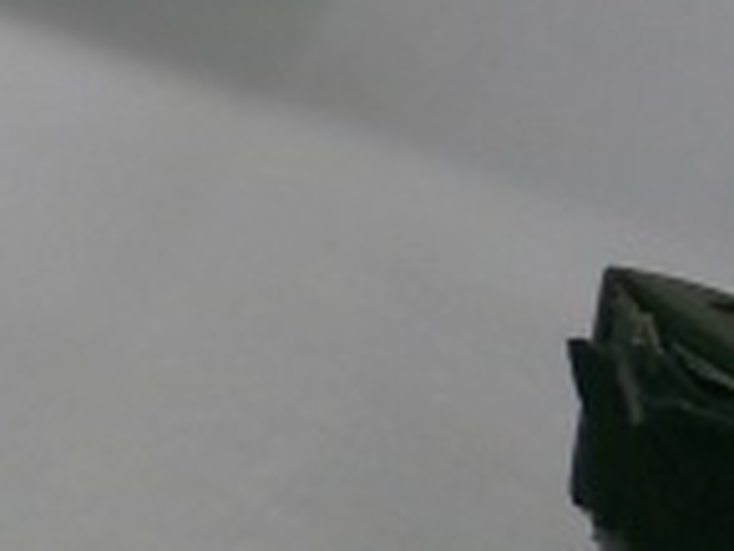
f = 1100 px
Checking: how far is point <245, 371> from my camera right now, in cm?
19.2 centimeters
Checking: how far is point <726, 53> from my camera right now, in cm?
23.5 centimeters
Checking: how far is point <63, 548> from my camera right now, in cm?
17.3 centimeters
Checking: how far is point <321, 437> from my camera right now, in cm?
18.7 centimeters
